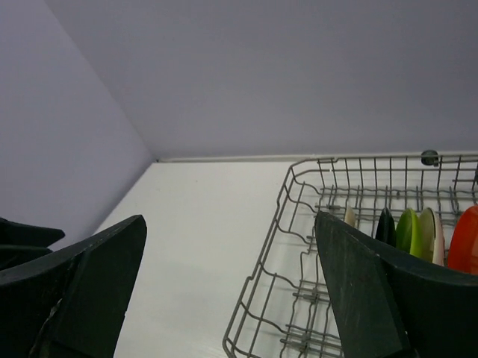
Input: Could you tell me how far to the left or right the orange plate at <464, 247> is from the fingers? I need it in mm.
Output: Right 288 mm
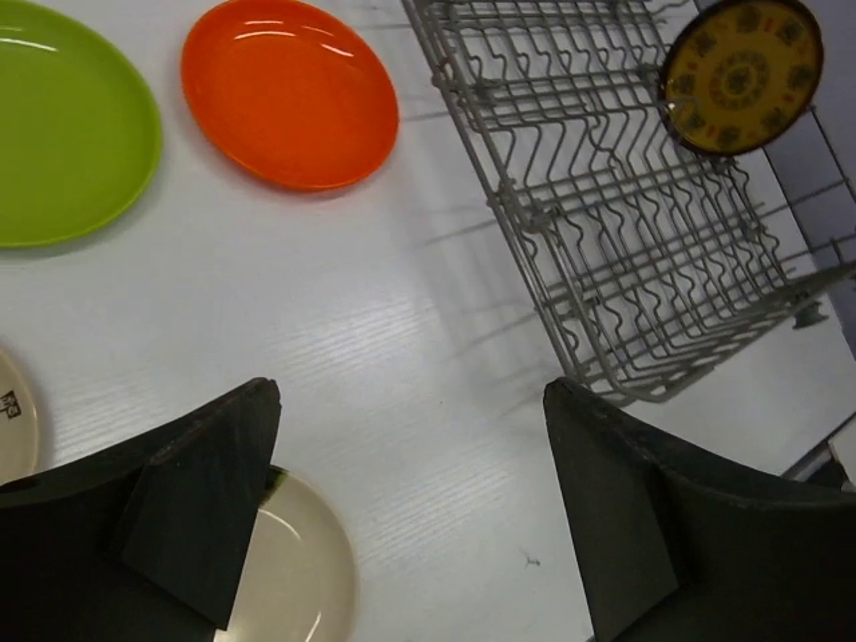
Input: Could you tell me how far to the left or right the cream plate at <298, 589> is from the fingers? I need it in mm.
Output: Left 72 mm
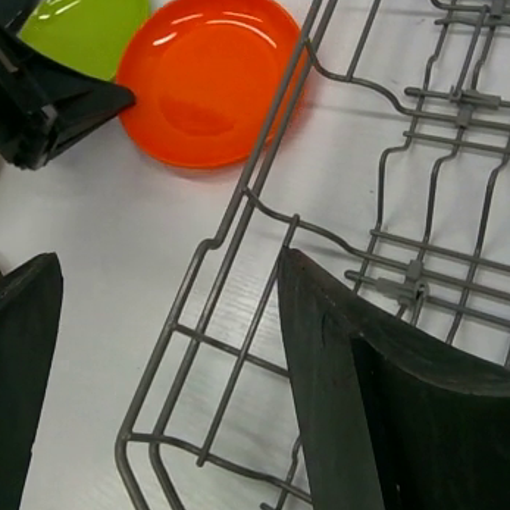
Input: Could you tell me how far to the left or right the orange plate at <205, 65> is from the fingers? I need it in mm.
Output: Right 19 mm
